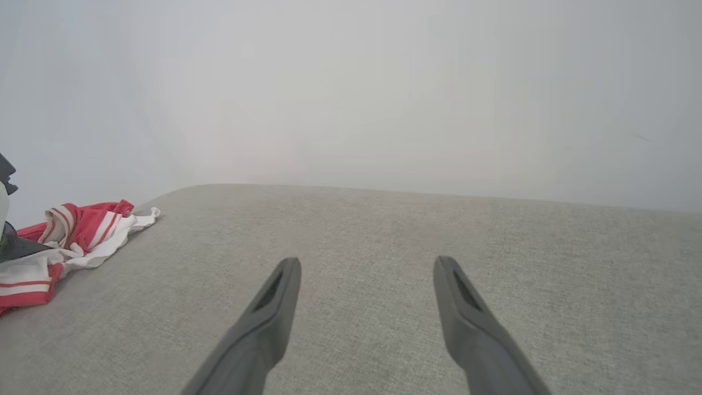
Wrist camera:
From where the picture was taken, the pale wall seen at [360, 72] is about 512 millimetres away.
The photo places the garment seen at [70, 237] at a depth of 403 millimetres.
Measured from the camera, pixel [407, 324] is 206 millimetres away.
